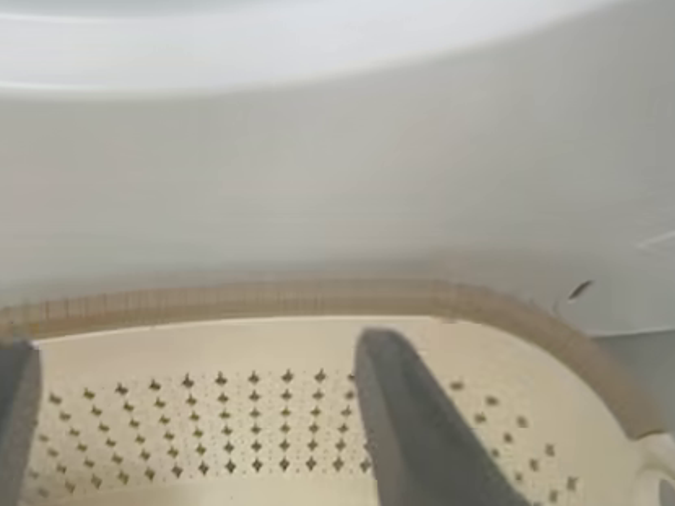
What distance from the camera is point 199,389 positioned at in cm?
29.5

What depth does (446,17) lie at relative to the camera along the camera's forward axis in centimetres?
19.4

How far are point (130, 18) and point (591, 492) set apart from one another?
0.654ft

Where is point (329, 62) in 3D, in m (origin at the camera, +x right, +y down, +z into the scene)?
(-0.002, -0.046, 0.195)

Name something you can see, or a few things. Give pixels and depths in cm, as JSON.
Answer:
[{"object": "washing machine", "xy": [223, 135], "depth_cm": 20.6}, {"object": "basket", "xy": [236, 414], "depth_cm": 31.5}]

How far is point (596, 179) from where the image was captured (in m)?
0.257

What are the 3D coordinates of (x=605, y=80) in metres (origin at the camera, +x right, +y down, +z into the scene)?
(0.067, -0.044, 0.214)

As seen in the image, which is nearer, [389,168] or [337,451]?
[389,168]

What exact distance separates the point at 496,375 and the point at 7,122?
0.571 feet

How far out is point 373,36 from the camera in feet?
0.639

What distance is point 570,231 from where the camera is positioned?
28.4 centimetres

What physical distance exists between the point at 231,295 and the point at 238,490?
133mm

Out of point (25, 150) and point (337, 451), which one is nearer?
point (25, 150)

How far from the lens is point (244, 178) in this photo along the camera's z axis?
0.739 feet

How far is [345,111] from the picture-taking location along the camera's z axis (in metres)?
0.207

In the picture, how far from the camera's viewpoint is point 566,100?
21.8 cm

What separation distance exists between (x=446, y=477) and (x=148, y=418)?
0.244 m
